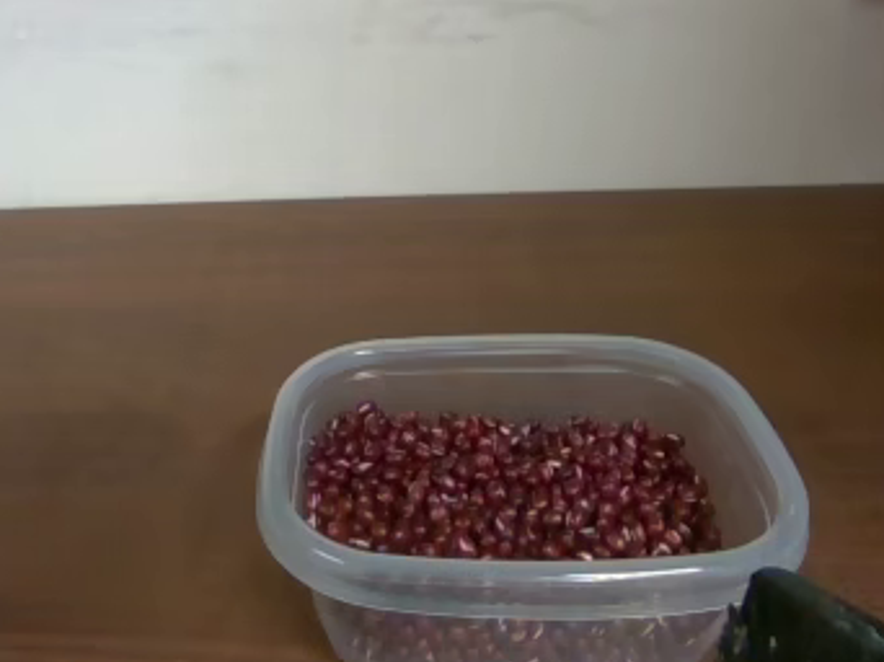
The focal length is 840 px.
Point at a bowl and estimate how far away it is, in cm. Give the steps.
Pixel: (466, 624)
Endpoints: (257, 514), (807, 514)
Size in pixels = 807 - 257 = 550 px
Actual size ~ 15.5 cm
Distance = focal length * actual size / size in pixels = 840 * 15.5 / 550 = 23.7 cm
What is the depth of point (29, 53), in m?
0.58
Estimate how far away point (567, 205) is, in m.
0.60
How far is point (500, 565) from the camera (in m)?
0.22
